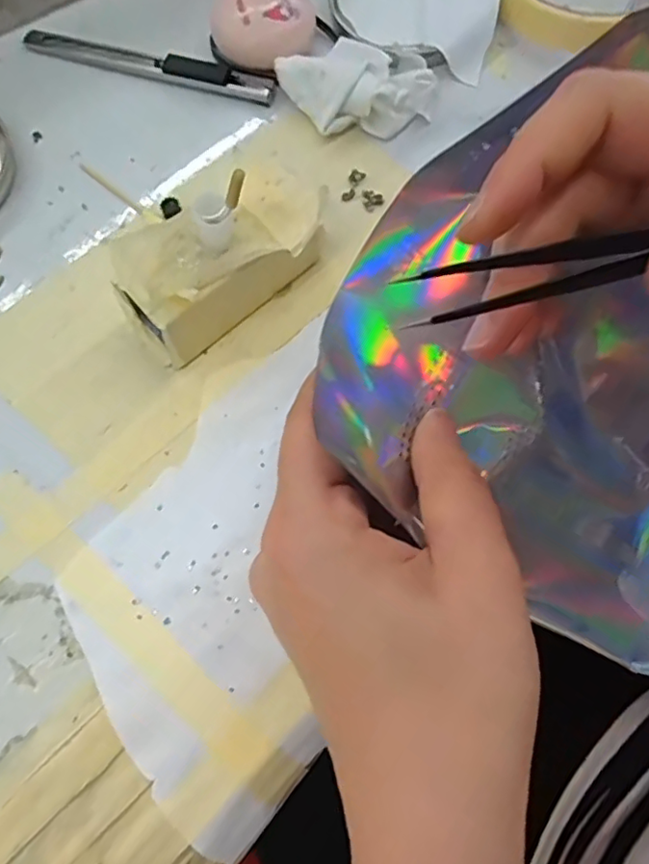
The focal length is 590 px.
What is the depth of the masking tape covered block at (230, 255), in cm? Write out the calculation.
Edges: (136, 325), (312, 190)
Actual size parallel to the image plane ≈ 8.5 cm
Size in the image = √((312 - 136)² + (325 - 190)²) = 222 px
Distance from the camera = focal length × actual size / size in the image = 590 × 8.5 / 222 = 22.6 cm
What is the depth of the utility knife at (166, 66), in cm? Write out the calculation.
Edges: (25, 34), (274, 91)
Actual size parallel to the image plane ≈ 12.4 cm
Size in the image = √((274 - 25)² + (91 - 34)²) = 255 px
Distance from the camera = focal length × actual size / size in the image = 590 × 12.4 / 255 = 28.7 cm
